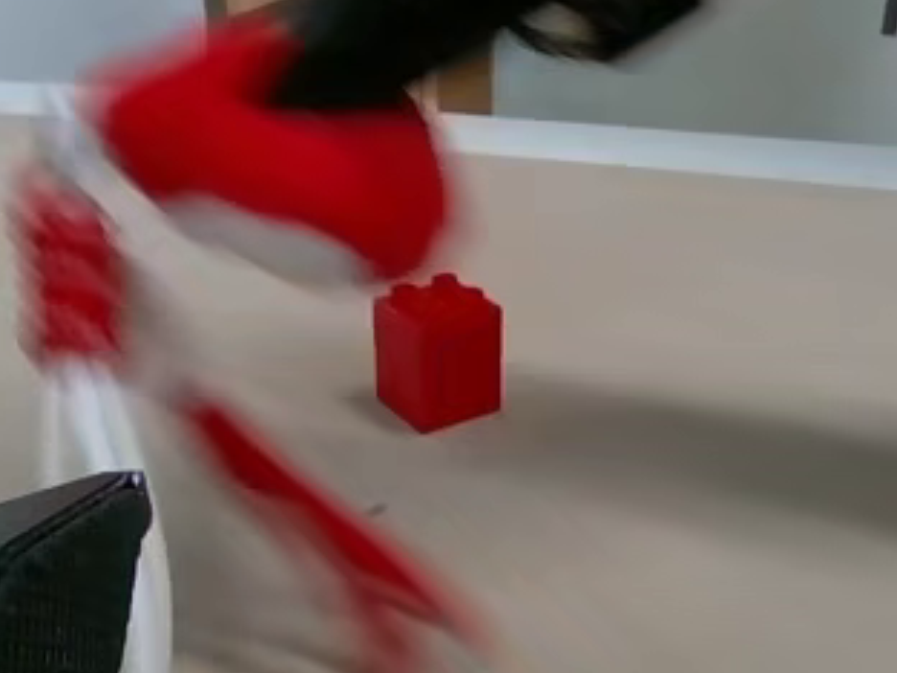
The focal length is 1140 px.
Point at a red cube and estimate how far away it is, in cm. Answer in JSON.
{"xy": [432, 329], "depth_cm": 35.0}
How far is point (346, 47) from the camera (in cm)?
23.7
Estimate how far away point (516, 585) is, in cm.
28.2
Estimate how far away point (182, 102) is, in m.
0.232
